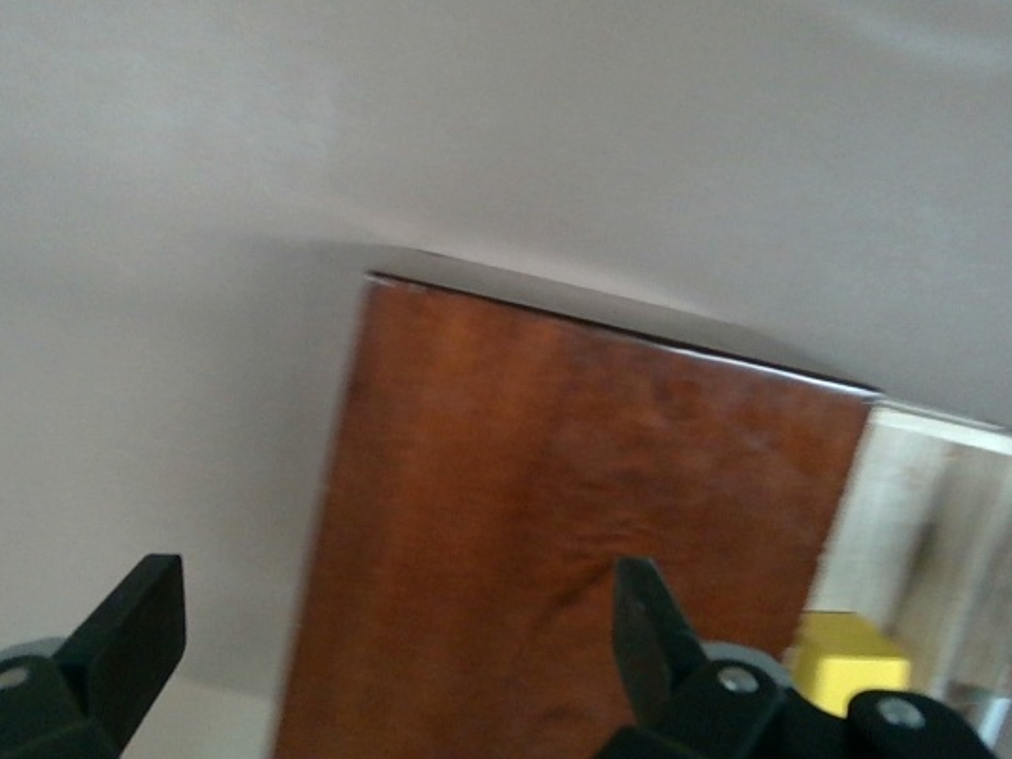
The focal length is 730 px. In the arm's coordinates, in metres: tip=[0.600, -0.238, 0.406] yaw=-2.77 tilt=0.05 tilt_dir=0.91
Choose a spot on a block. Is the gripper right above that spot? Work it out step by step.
Block: pixel (850, 665)
Going straight down, the gripper lands at: (440, 398)
Gap right in the image ≈ 0.233 m
Gap up in the image ≈ -0.171 m
Image right, in the arm's axes = (cos(yaw), sin(yaw)) = (cos(-2.77), sin(-2.77)) = (-0.932, -0.363)
Image up, in the arm's axes = (-sin(yaw), cos(yaw)) = (0.363, -0.932)
Move = gap right × image right + gap up × image up = 0.233 × (-0.932, -0.363) + (-0.171) × (0.363, -0.932) = (-0.279, 0.075) m
Target = tip + move = (0.600, -0.238) + (-0.279, 0.075) = (0.321, -0.163) m
Distance to move = √((-0.279)² + 0.075²) = 0.289 m
Lined up (within 0.02 m)? 0.289 ≥ 0.02, so no
